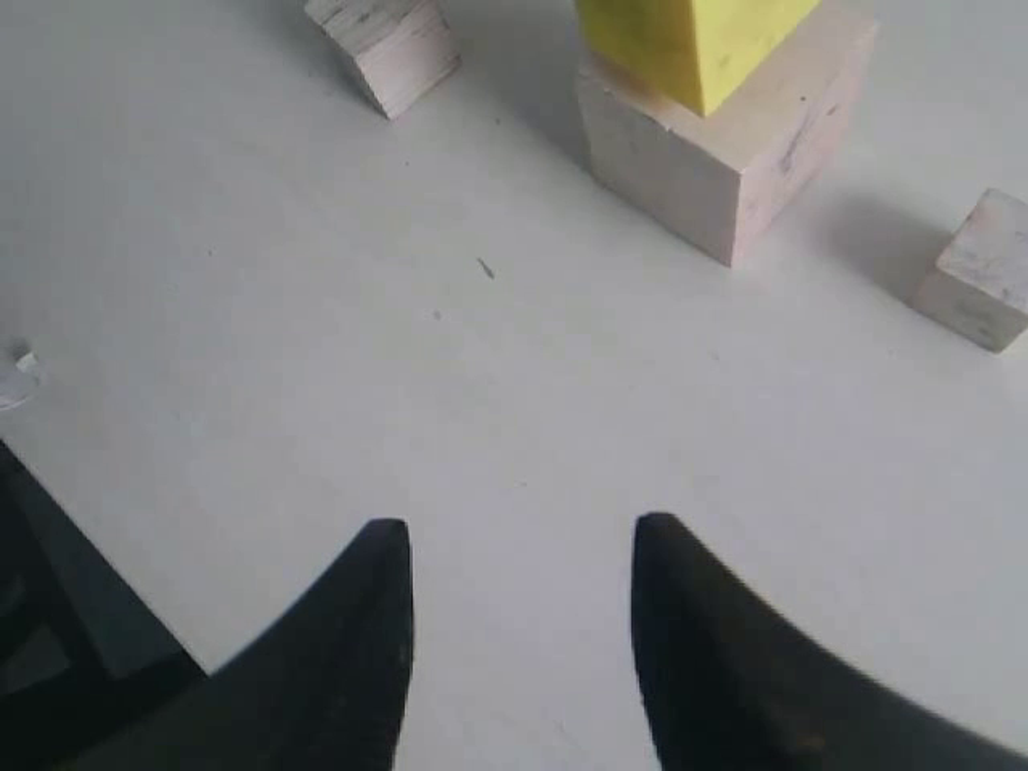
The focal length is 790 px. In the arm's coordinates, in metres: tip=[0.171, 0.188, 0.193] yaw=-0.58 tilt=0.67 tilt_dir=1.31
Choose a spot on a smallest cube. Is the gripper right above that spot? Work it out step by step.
Smallest cube: pixel (972, 293)
Where the gripper would land: (628, 580)
Gap right in the image ≈ 0.129 m
Gap up in the image ≈ 0.104 m
Image right, in the arm's axes = (cos(yaw), sin(yaw)) = (cos(-0.58), sin(-0.58)) = (0.836, -0.548)
Image up, in the arm's axes = (-sin(yaw), cos(yaw)) = (0.548, 0.836)
Move = gap right × image right + gap up × image up = 0.129 × (0.836, -0.548) + 0.104 × (0.548, 0.836) = (0.165, 0.016) m
Target = tip + move = (0.171, 0.188) + (0.165, 0.016) = (0.336, 0.204) m
Length of the move = √(0.165² + 0.016²) = 0.166 m
Lined up (within 0.02 m)? 0.166 ≥ 0.02, so no
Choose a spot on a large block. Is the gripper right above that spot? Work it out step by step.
Large block: pixel (718, 175)
Where the gripper would land: (628, 580)
Gap right in the image ≈ 0.041 m
Gap up in the image ≈ 0.145 m
Image right, in the arm's axes = (cos(yaw), sin(yaw)) = (cos(-0.58), sin(-0.58)) = (0.836, -0.548)
Image up, in the arm's axes = (-sin(yaw), cos(yaw)) = (0.548, 0.836)
Move = gap right × image right + gap up × image up = 0.041 × (0.836, -0.548) + 0.145 × (0.548, 0.836) = (0.114, 0.099) m
Target = tip + move = (0.171, 0.188) + (0.114, 0.099) = (0.285, 0.287) m
Length of the move = √(0.114² + 0.099²) = 0.151 m
Lined up (within 0.02 m)? 0.151 ≥ 0.02, so no
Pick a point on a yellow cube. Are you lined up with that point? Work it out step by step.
Yellow cube: pixel (694, 48)
Where the gripper would land: (628, 580)
Gap right in the image ≈ 0.032 m
Gap up in the image ≈ 0.159 m
Image right, in the arm's axes = (cos(yaw), sin(yaw)) = (cos(-0.58), sin(-0.58)) = (0.836, -0.548)
Image up, in the arm's axes = (-sin(yaw), cos(yaw)) = (0.548, 0.836)
Move = gap right × image right + gap up × image up = 0.032 × (0.836, -0.548) + 0.159 × (0.548, 0.836) = (0.114, 0.115) m
Target = tip + move = (0.171, 0.188) + (0.114, 0.115) = (0.285, 0.303) m
Length of the move = √(0.114² + 0.115²) = 0.162 m
Lined up (within 0.02 m)? 0.162 ≥ 0.02, so no
